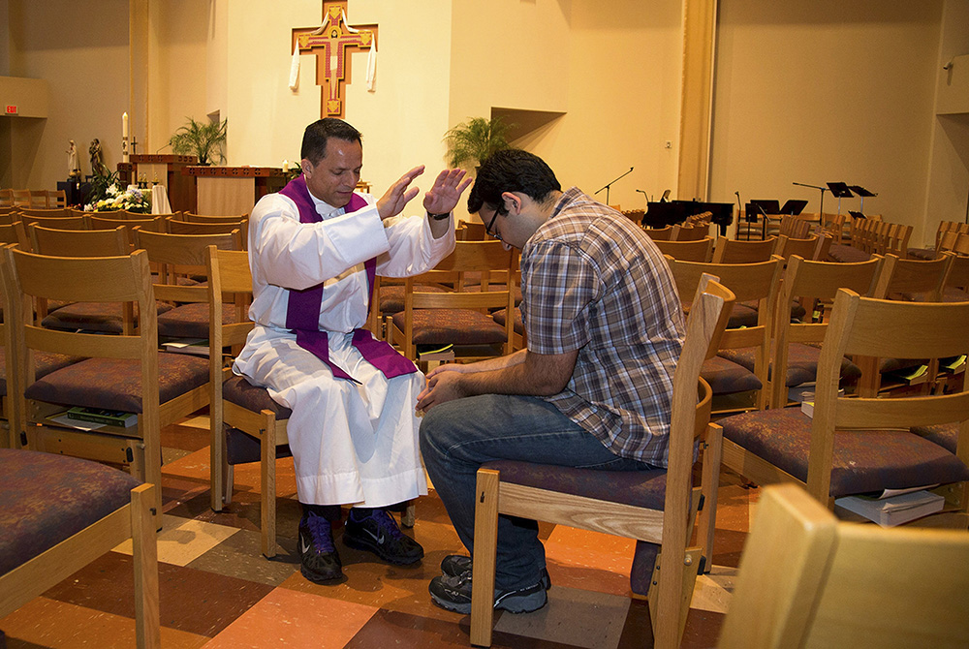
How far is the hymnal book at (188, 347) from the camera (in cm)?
329.7
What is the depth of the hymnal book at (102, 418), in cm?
252.5
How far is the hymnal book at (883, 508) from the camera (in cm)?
199.7
